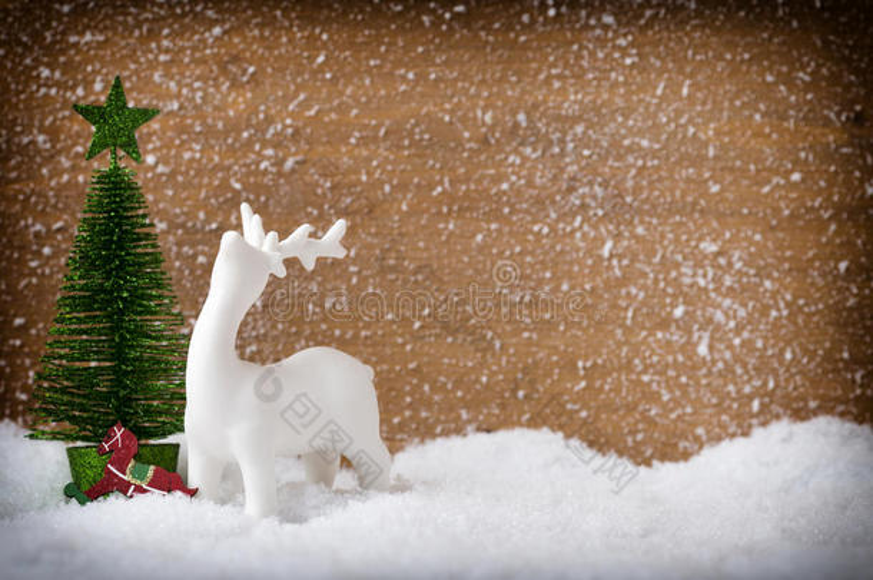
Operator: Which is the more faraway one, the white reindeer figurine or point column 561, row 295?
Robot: Point column 561, row 295
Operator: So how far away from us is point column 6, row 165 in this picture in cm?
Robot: 56.6 cm
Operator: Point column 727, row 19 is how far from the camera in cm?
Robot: 56.3 cm
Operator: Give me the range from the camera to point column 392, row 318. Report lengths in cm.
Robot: 57.0 cm
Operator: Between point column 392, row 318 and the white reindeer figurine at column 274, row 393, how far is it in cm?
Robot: 13.6 cm
